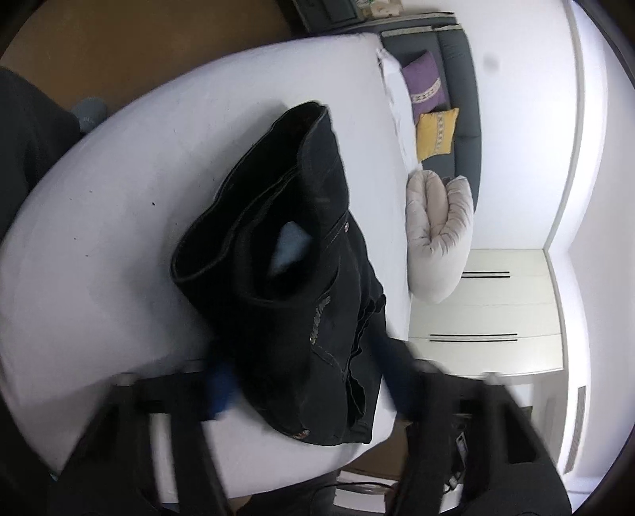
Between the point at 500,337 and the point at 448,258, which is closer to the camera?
the point at 448,258

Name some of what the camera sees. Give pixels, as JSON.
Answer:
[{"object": "white bed", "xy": [119, 206]}]

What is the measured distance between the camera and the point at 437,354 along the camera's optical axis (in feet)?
9.662

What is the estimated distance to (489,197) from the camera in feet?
7.510

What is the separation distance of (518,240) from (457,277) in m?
2.347

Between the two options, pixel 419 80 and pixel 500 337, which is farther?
pixel 500 337

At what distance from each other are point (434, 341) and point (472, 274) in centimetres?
110.3

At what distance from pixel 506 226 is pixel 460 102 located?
1.849 m

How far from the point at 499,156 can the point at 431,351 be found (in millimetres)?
2613

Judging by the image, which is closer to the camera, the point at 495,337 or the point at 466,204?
the point at 466,204

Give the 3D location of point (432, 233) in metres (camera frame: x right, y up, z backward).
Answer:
(0.740, 0.154, -1.440)

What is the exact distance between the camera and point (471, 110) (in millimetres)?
1530

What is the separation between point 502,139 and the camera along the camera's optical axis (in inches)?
65.86

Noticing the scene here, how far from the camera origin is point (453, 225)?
135.6cm

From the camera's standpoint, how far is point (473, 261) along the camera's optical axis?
3.100 m

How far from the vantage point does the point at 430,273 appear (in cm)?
131.6

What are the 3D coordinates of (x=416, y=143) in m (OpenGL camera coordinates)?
(0.778, 0.882, -1.645)

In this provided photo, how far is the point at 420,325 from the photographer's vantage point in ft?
10.189
